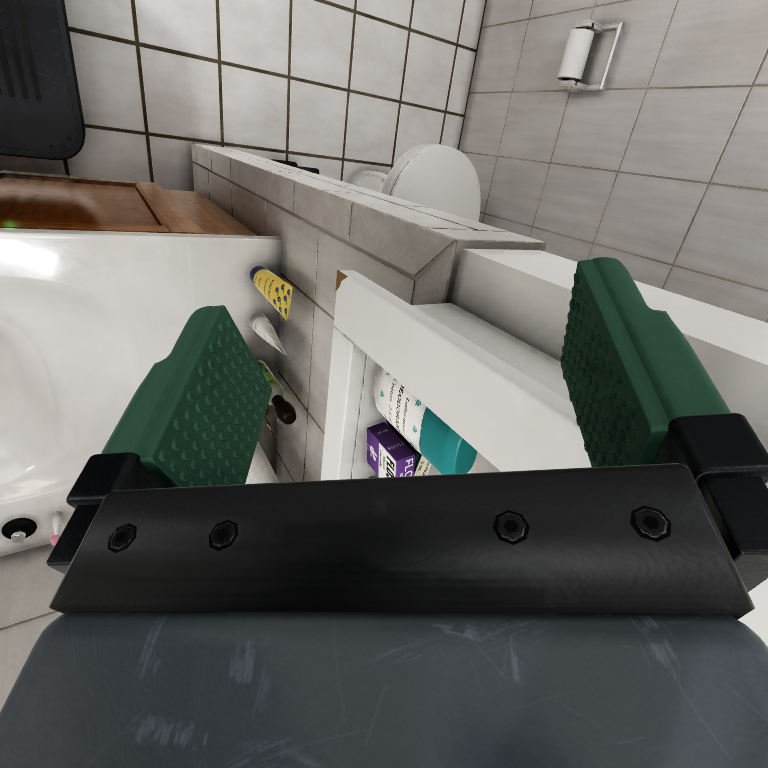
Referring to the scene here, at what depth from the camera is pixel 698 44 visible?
1.048 meters

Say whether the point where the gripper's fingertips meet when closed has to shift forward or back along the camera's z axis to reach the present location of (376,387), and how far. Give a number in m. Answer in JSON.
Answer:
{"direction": "forward", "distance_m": 0.261}

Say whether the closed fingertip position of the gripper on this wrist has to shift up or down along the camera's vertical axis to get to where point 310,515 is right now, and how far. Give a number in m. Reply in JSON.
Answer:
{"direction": "down", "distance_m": 0.035}

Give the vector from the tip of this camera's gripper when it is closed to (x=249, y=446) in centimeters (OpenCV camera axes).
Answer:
(-4.5, 3.3, 0.2)

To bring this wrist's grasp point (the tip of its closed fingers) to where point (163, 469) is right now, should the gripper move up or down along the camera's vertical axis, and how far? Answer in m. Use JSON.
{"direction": "down", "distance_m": 0.033}

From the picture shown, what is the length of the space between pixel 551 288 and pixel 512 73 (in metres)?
1.588

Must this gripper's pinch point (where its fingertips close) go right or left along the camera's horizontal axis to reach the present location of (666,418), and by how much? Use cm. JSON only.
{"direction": "right", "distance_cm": 4.4}

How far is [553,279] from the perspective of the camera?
32.7 centimetres

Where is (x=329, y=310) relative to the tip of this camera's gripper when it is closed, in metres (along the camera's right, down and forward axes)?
(-0.084, -0.092, 0.502)

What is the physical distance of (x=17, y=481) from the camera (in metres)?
0.736

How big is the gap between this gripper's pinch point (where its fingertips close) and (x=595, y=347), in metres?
0.054

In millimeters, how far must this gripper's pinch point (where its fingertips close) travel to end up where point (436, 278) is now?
301

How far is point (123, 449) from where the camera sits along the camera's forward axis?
0.303ft

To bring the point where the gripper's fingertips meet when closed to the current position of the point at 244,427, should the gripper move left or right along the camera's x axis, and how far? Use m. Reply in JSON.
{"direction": "left", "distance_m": 0.046}

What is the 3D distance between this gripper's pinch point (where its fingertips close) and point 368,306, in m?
0.205

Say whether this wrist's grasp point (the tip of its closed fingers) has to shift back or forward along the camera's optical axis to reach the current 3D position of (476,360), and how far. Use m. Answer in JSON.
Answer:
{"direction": "forward", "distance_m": 0.108}

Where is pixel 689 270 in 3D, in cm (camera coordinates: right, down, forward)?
(79.3, -29.4, 113.2)

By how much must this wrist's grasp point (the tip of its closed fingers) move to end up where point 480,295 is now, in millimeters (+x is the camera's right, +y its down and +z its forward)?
(79, -62, 249)

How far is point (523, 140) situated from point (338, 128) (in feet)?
2.099

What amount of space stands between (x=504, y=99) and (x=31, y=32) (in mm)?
1355
